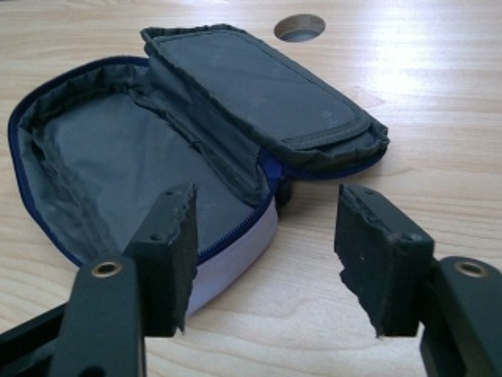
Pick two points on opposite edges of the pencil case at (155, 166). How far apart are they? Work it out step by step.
True size ~ 20.7 cm
Opposite edges: (58, 249), (286, 57)
Size in the image = sqrt((286 - 58)**2 + (249 - 57)**2) = 298 px
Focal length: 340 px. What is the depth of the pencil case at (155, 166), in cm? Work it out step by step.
Depth = focal length * true size / size in the image = 340 * 20.7 / 298 = 23.6 cm
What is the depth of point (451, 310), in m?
0.061
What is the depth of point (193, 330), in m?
0.184
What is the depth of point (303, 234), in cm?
20.5
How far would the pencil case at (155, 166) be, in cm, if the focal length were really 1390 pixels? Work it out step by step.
Depth = focal length * true size / size in the image = 1390 * 20.7 / 298 = 96.6 cm
